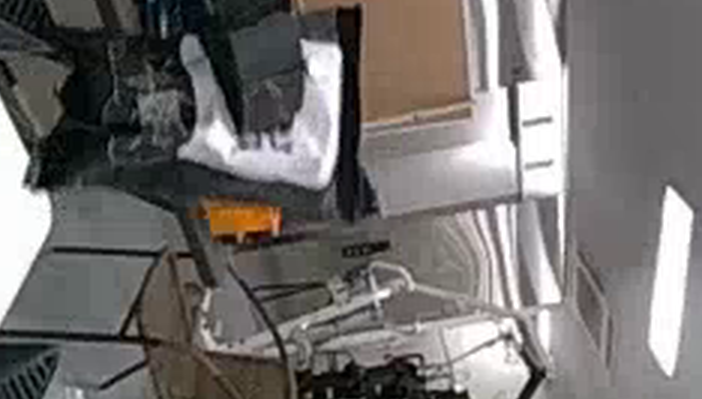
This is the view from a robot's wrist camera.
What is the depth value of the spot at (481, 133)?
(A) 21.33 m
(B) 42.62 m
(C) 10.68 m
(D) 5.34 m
(D)
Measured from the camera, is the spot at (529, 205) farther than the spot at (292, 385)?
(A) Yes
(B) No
(A)
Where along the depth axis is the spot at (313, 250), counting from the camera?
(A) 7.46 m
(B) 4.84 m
(B)
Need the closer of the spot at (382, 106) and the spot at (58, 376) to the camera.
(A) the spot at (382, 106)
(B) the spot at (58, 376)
(B)
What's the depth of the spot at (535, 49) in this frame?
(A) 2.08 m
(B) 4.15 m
(B)
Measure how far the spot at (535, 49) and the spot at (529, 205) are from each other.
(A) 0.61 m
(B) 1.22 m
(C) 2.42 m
(B)
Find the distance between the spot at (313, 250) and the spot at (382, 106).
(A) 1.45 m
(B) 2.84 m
(A)
